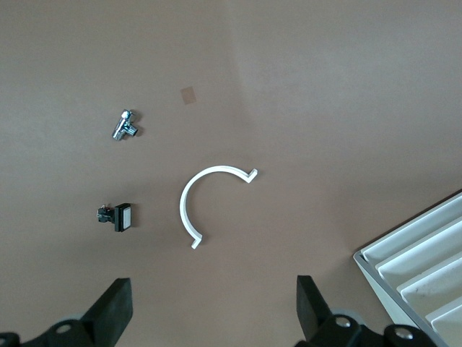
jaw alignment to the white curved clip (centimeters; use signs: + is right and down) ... (+4, -3)
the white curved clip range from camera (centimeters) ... 53
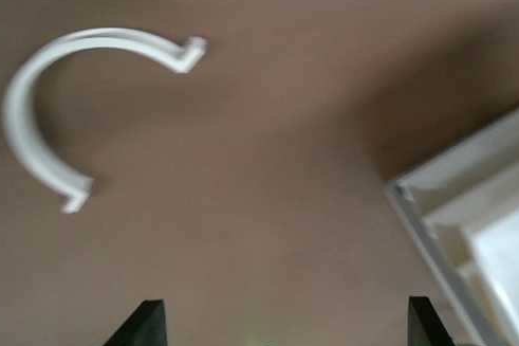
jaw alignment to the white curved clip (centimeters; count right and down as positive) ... (-22, -5)
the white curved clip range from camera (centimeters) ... 34
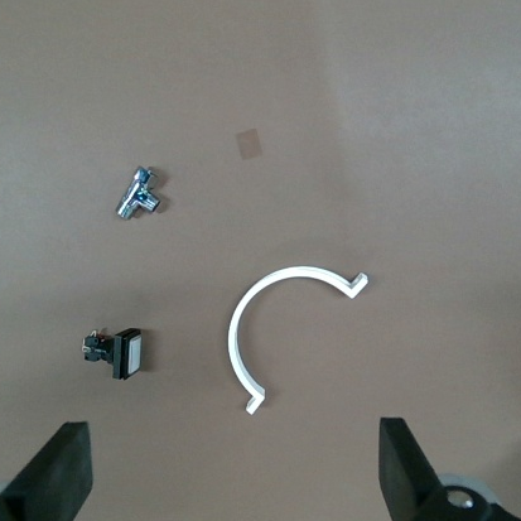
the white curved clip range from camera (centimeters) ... 52
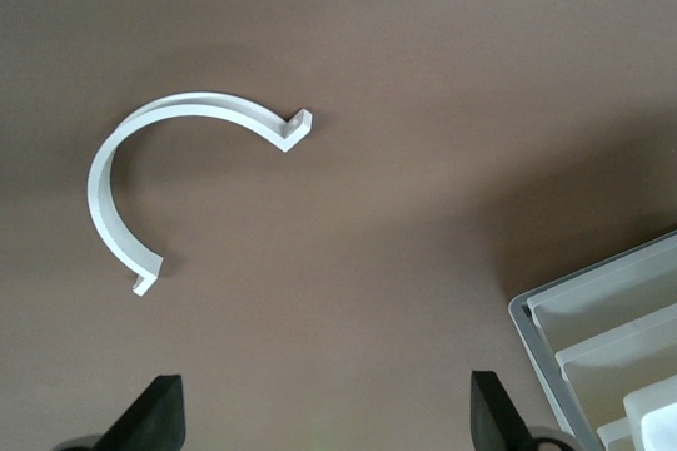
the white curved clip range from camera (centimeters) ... 32
